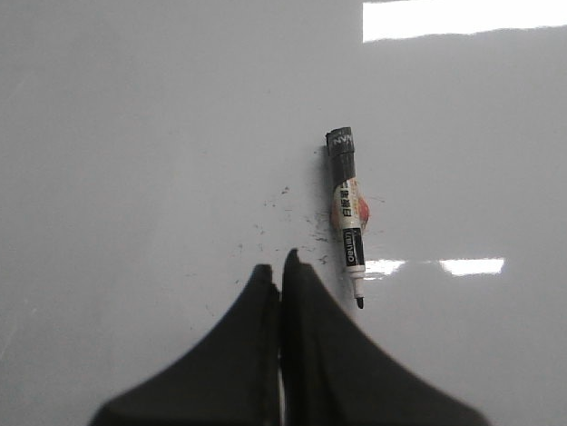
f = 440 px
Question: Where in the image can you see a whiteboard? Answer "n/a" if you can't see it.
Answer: (x=131, y=133)

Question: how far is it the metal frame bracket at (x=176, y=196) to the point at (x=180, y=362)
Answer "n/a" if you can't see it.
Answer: n/a

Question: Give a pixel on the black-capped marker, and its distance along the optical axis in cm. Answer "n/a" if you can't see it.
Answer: (x=347, y=210), 33.2 centimeters

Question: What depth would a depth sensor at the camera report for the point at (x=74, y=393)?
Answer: 35.3 centimeters

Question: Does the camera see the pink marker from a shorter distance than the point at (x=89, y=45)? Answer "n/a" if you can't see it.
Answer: n/a

